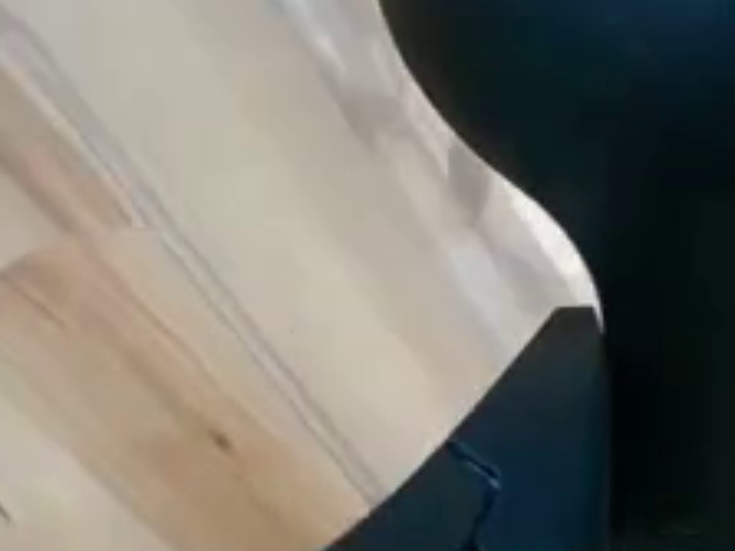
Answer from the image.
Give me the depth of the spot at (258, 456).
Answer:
0.296 m
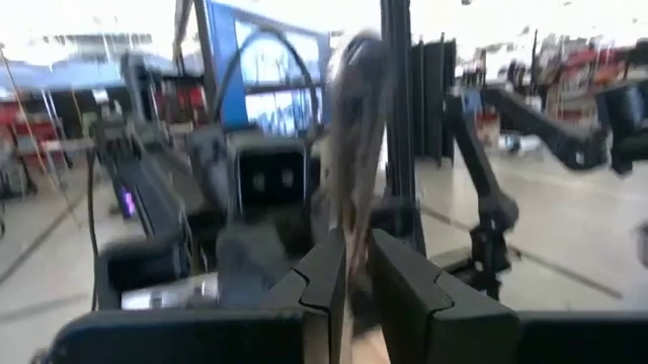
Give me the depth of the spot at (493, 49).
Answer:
4.048 m
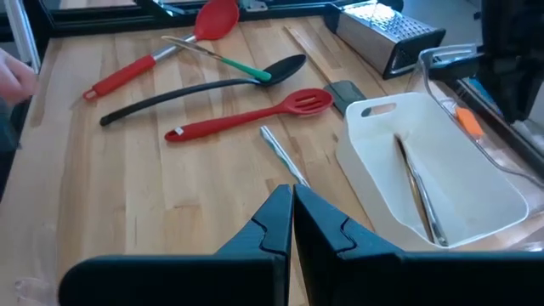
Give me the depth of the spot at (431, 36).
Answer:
0.502 m
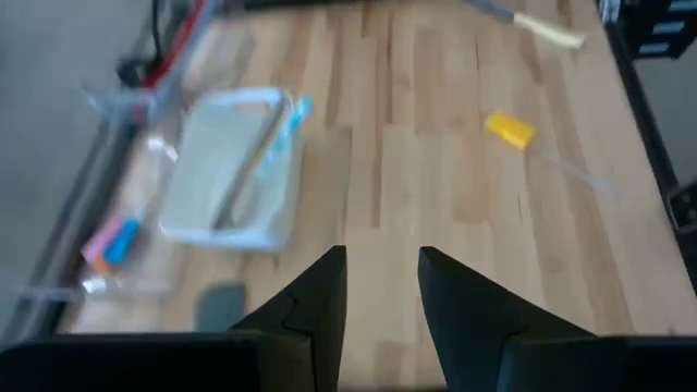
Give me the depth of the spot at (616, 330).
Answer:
0.346 m
